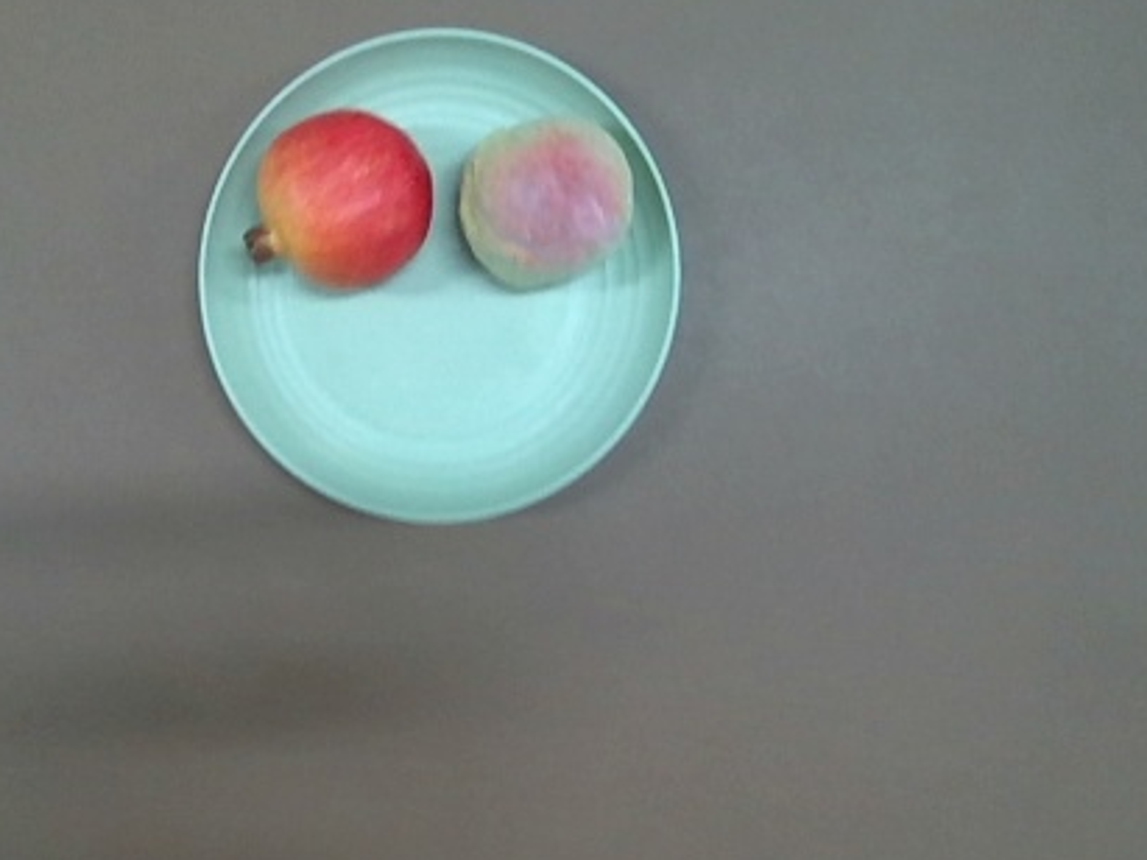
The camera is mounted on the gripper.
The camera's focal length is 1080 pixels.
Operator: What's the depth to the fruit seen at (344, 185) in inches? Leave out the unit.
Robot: 18.3
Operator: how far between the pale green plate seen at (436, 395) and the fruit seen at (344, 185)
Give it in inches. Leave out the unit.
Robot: 4.4
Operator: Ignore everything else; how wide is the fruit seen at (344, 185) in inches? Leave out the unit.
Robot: 3.0
